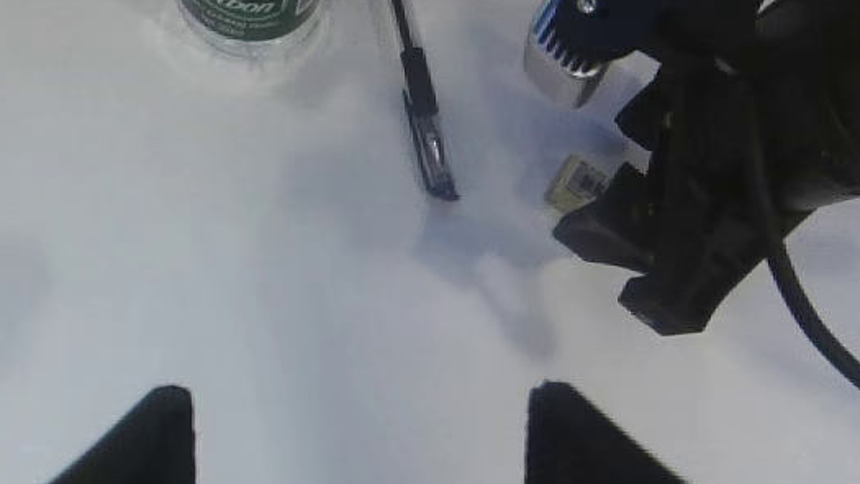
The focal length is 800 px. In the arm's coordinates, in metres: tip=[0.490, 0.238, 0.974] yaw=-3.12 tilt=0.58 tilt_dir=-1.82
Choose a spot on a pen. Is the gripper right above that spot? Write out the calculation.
Pen: at (421, 104)
Where the gripper would land: (267, 408)
Gap right in the picture ~ 0.063 m
Gap up in the picture ~ 0.127 m
Picture right, in the arm's axes = (cos(yaw), sin(yaw)) = (cos(-3.12), sin(-3.12)) = (-1.000, -0.022)
Picture up, in the arm's axes = (-sin(yaw), cos(yaw)) = (0.022, -1.000)
Move = gap right * picture right + gap up * picture up = 0.063 * (-1.000, -0.022) + 0.127 * (0.022, -1.000) = (-0.060, -0.128) m
Target = tip + move = (0.490, 0.238) + (-0.060, -0.128) = (0.430, 0.110) m
Length of the move = sqrt((-0.060)**2 + (-0.128)**2) = 0.141 m
Lined up (within 0.02 m)? 0.141 >= 0.02, so no
